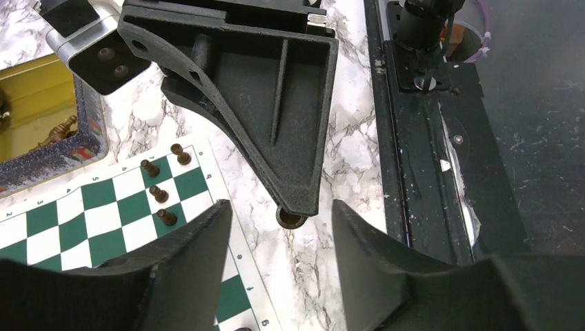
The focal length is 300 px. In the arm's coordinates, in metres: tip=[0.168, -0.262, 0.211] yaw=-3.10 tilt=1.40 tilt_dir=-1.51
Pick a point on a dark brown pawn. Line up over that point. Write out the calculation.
Dark brown pawn: at (183, 158)
Where the gripper would land: (280, 206)
Offset right in the image ≈ -0.154 m
Offset up in the image ≈ 0.149 m
Image right, in the arm's axes = (cos(yaw), sin(yaw)) = (cos(-3.10), sin(-3.10)) = (-0.999, -0.042)
Image up, in the arm's axes = (-sin(yaw), cos(yaw)) = (0.042, -0.999)
Move = offset right · image right + offset up · image up = -0.154 · (-0.999, -0.042) + 0.149 · (0.042, -0.999) = (0.160, -0.142) m
Goal = tip + move = (0.168, -0.262) + (0.160, -0.142) = (0.328, -0.404) m
Length of the move = √(0.160² + (-0.142)²) = 0.214 m
Lined up before the move (within 0.02 m)? 0.214 ≥ 0.02, so no
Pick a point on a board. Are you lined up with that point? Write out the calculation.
Board: at (74, 227)
Where the gripper would land: (280, 206)
Offset right in the image ≈ -0.280 m
Offset up in the image ≈ 0.062 m (measured parallel to the ground, though from here the point appears below the landing spot)
Image right, in the arm's axes = (cos(yaw), sin(yaw)) = (cos(-3.10), sin(-3.10)) = (-0.999, -0.042)
Image up, in the arm's axes = (-sin(yaw), cos(yaw)) = (0.042, -0.999)
Move = offset right · image right + offset up · image up = -0.280 · (-0.999, -0.042) + 0.062 · (0.042, -0.999) = (0.282, -0.050) m
Goal = tip + move = (0.168, -0.262) + (0.282, -0.050) = (0.450, -0.312) m
Length of the move = √(0.282² + (-0.050)²) = 0.286 m
Lined up (within 0.02 m)? 0.286 ≥ 0.02, so no
